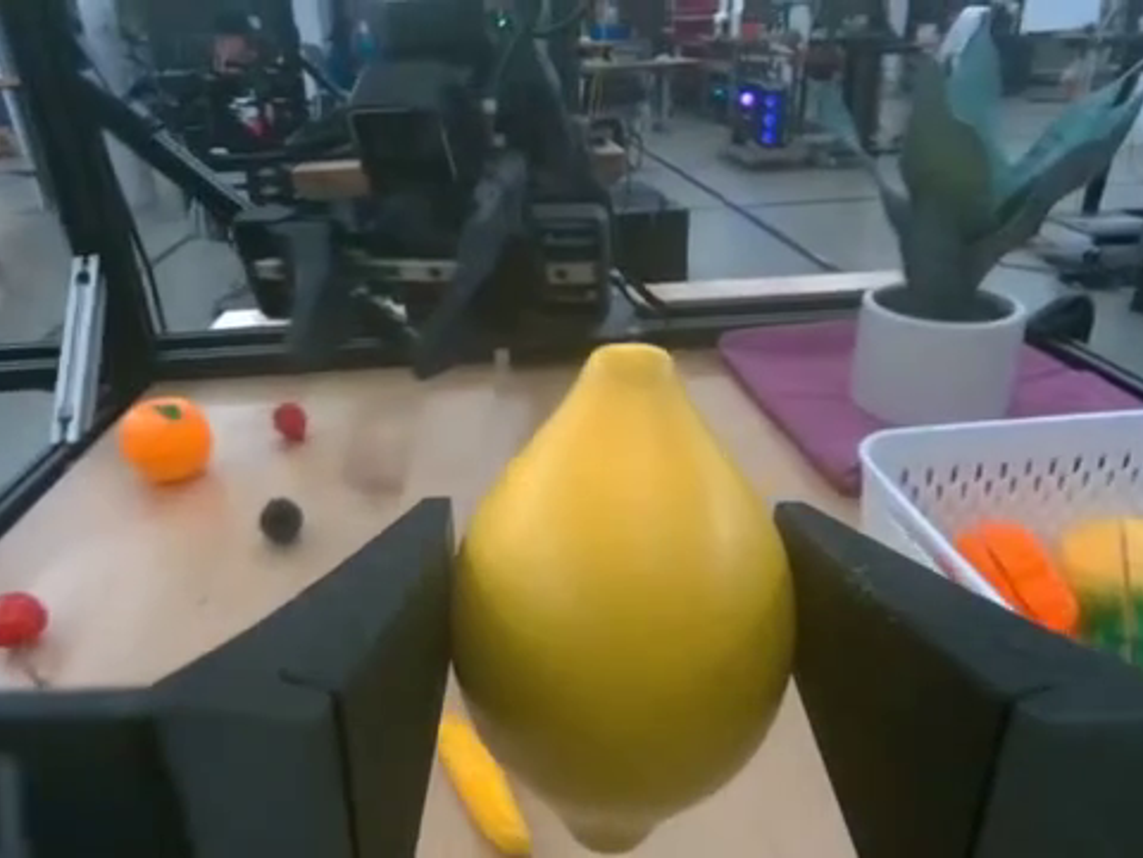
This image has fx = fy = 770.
[request] Tell me if the lemon at [622, 592] would slide into a 6 centimetres opening without touching the sides.
A. No B. Yes
[reply] B.
[request] Let me know the depth of the lemon at [622, 592].
A. 85 centimetres B. 40 centimetres C. 18 centimetres D. 9 centimetres
[reply] D.
